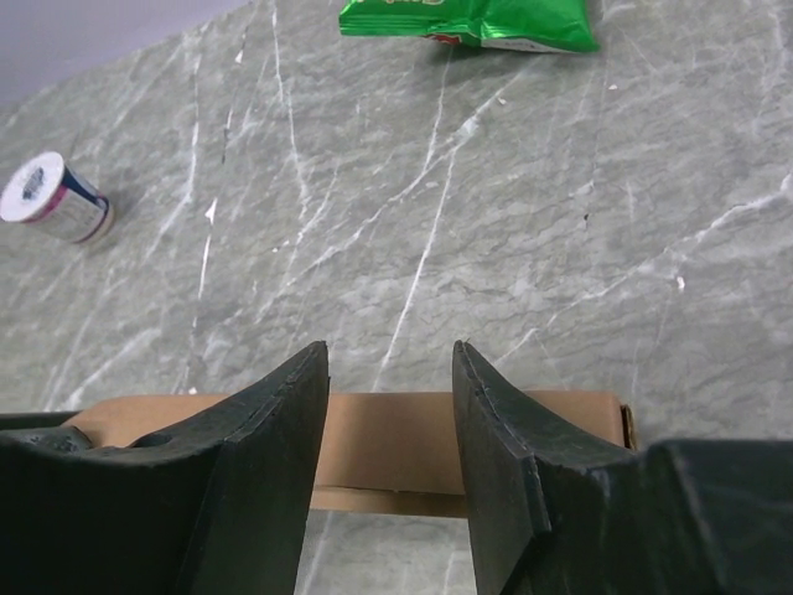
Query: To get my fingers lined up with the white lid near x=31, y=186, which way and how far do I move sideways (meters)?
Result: 0.329 m left.
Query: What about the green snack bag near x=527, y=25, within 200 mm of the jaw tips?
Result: no
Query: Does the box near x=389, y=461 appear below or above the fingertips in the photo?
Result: In the photo, the box near x=389, y=461 is below the fingertips.
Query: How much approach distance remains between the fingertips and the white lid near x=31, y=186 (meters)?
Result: It's 0.264 m.
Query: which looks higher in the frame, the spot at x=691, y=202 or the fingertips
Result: In the frame, the spot at x=691, y=202 appears higher than the fingertips.
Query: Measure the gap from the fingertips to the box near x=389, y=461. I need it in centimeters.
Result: I'd put it at 3.6 cm.
